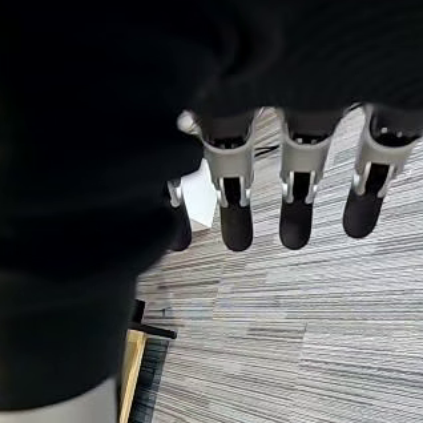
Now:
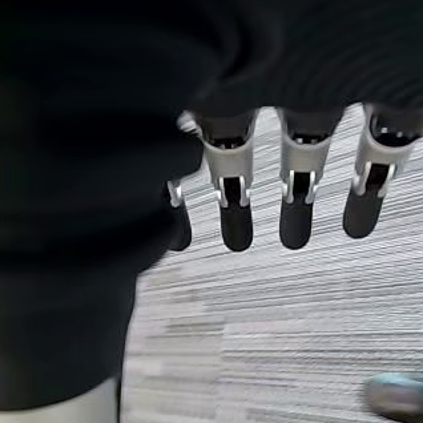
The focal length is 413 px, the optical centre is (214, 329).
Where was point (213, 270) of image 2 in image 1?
[297, 279]
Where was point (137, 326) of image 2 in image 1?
[220, 325]
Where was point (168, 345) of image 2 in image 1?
[247, 347]
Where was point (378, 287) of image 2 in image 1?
out of view
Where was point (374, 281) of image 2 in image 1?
out of view
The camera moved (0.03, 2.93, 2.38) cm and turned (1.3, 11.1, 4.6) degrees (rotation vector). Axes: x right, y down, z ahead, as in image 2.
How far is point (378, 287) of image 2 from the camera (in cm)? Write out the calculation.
In image 1: out of view, so can't triangulate
Estimated depth ≈ 63.9 cm
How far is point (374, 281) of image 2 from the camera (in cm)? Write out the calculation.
In image 1: out of view, so can't triangulate
Estimated depth ≈ 64.5 cm
